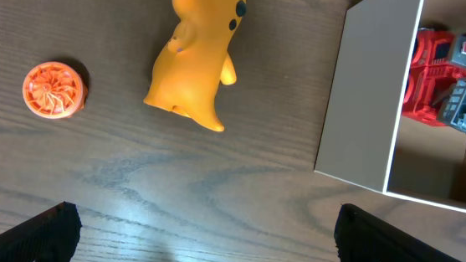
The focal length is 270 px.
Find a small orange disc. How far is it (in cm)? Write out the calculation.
Position in the image: (53, 86)
Edges: (23, 90), (86, 90)
Size in pixels = 86 - 23 = 63 px
Actual size ≈ 5.4 cm
Depth = focal length × actual size / size in pixels = 270 × 5.4 / 63 = 23.1 cm
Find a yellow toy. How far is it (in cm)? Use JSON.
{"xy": [193, 65], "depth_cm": 21.9}
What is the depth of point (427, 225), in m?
0.32
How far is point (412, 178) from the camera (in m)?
0.31
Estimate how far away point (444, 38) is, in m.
0.26
